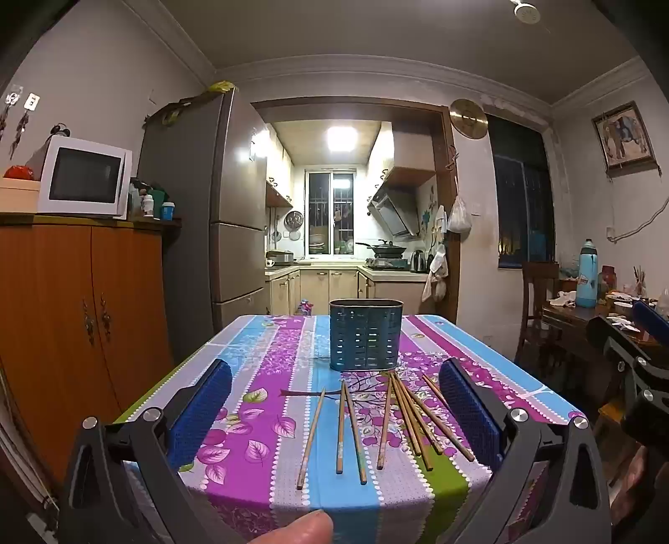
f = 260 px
depth at the blue utensil holder near 366,335 (m) ... 0.5
line length the blue utensil holder near 366,335 to pixel 212,244 (m) ... 0.8
pixel 300,456 range from camera (m) ... 0.3
range to pixel 524,171 (m) ... 1.6
pixel 209,163 depth (from camera) (m) ... 1.0
